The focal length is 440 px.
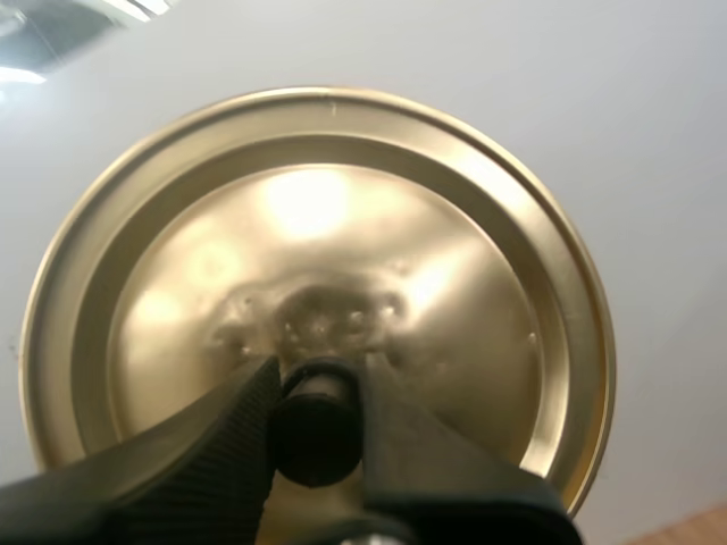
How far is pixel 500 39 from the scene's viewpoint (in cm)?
36.3

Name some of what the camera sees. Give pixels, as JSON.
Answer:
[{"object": "gold lid", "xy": [317, 283]}]

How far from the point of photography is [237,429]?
3.48 inches

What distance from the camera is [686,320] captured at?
469 mm

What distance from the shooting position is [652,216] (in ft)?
1.389

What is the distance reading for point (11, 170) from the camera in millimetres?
370

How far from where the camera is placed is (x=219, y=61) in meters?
0.355

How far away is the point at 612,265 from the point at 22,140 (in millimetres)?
545

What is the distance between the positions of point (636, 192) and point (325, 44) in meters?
0.313

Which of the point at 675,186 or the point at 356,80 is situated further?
the point at 675,186

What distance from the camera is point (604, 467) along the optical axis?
1.759 feet

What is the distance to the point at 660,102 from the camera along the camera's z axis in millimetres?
389

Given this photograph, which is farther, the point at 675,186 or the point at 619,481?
the point at 619,481

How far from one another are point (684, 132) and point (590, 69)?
111 mm

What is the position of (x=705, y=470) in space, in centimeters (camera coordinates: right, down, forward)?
(42.1, 25.2, 55.2)

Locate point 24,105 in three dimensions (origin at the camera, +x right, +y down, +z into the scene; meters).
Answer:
(-0.283, -0.136, 0.357)

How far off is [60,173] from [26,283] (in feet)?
0.367

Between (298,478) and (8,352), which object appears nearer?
(298,478)
